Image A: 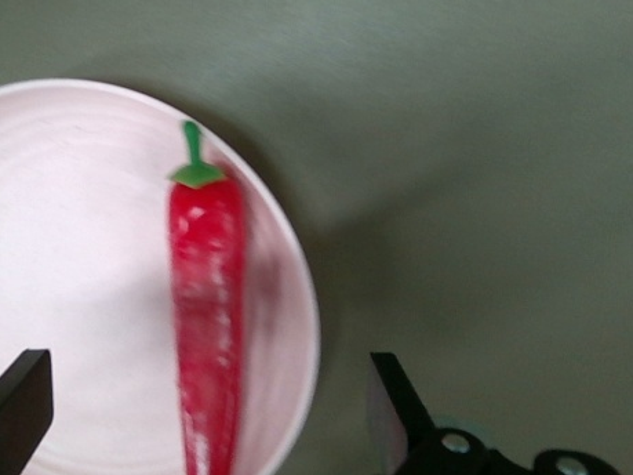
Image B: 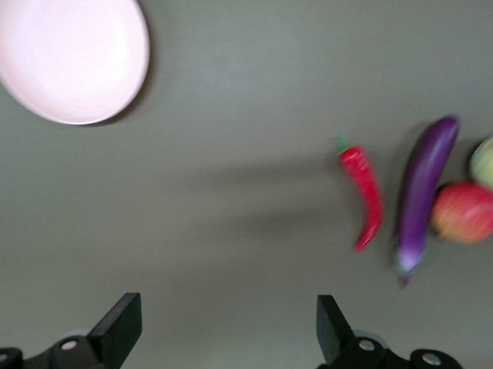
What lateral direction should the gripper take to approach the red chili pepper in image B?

right

